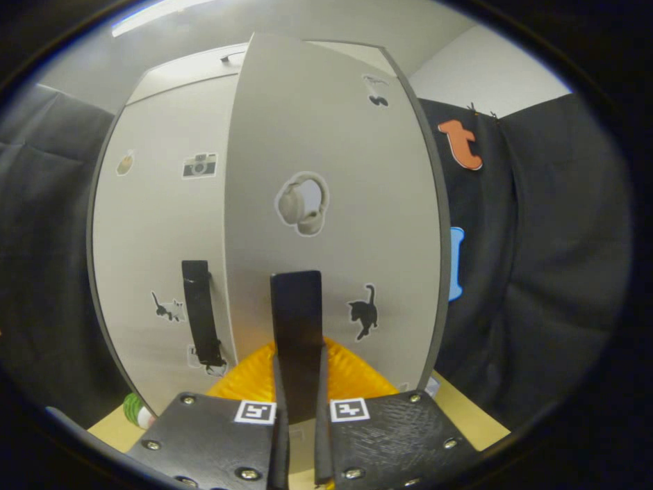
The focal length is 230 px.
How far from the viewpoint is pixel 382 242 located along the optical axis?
19.8 centimetres

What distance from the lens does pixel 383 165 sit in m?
0.200

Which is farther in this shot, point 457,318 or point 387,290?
point 457,318

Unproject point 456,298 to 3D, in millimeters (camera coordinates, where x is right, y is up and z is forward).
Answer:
(487, -218, 705)

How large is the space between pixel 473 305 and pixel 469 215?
1.290ft

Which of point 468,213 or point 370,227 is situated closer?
point 370,227

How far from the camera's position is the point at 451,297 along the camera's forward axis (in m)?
0.704

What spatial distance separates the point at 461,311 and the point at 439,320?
66.1 centimetres

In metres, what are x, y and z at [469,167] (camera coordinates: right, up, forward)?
(0.548, 0.328, 0.663)

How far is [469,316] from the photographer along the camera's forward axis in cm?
72.0

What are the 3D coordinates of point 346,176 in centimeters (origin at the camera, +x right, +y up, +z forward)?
(1.9, 6.8, 18.9)

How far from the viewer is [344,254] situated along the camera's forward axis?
187 millimetres

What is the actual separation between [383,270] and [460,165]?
737 mm

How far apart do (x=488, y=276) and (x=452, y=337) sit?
305 millimetres

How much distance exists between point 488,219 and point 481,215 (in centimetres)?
4.3

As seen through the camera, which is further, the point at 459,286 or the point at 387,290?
the point at 459,286

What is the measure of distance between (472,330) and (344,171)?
954 millimetres

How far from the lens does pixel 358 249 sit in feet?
0.626

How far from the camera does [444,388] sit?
0.562 m

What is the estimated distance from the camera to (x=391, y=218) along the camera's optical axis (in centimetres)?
20.1

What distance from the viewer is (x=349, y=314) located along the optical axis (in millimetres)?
188
